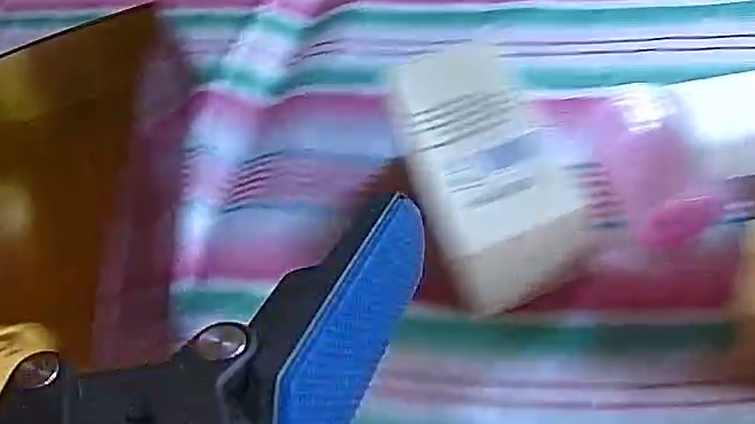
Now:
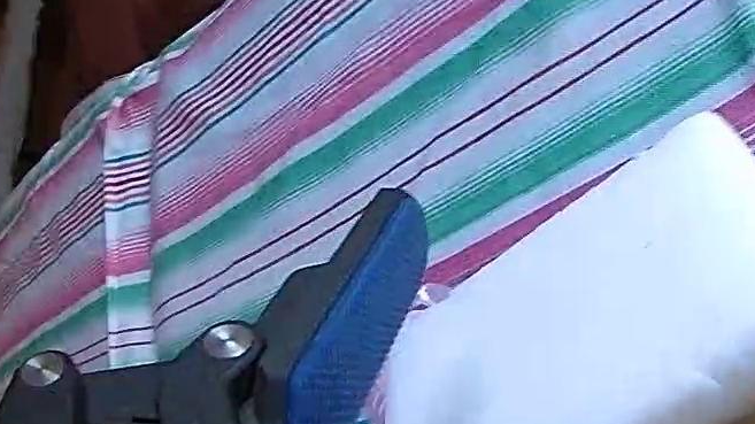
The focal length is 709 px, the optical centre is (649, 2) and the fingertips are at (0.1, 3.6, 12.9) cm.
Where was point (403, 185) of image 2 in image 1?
[632, 51]
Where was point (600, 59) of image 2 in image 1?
out of view
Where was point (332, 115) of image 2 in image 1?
out of view
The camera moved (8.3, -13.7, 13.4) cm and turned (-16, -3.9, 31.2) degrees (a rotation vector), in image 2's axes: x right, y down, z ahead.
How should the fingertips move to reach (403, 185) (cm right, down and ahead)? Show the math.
Match in image 1: (632, 51)
Lens distortion: large, but it mostly cancels out here
Without the rotation = (632, 51) rotated by (16, 3.9, -31.2) degrees = (653, -151)
Shift in y = -151 - 185 = -336 px
Pixels from centre = -151 - 2 = -153 px
Depth = (focal length × move down - pixels from centre × move ahead) / shift = (709 × (-13.7) - (-153) × 13.4) / (-336) = (-9713.3 - (-2050.2)) / (-336) = -7663.1 / (-336) = 22.8 cm
Right of the camera ≈ -8.5 cm
Down from the camera ≈ 6.3 cm
From the fingertips = (right, down, depth) - fingertips = (-8.5, 6.3, 22.8) - (0.1, 3.6, 12.9) = (-8.6, 2.7, 9.9) cm
Would the fingertips close on that exact spot? no
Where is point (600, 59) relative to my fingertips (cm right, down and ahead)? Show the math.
Match in image 1: out of view, so can't triangulate
Depth by eye ≈ 21.1 cm
Right of the camera = (x - centre x) × depth / focal length = (600 - 649) × 21.1 / 709 = -1.5 cm
Down from the camera = (y - centre y) × depth / focal length = (59 - 2) × 21.1 / 709 = 1.7 cm
From the fingertips = (right, down, depth) - fingertips = (-1.5, 1.7, 21.1) - (0.1, 3.6, 12.9) = (-1.6, -1.9, 8.2) cm
Would the fingertips close on that exact spot? no
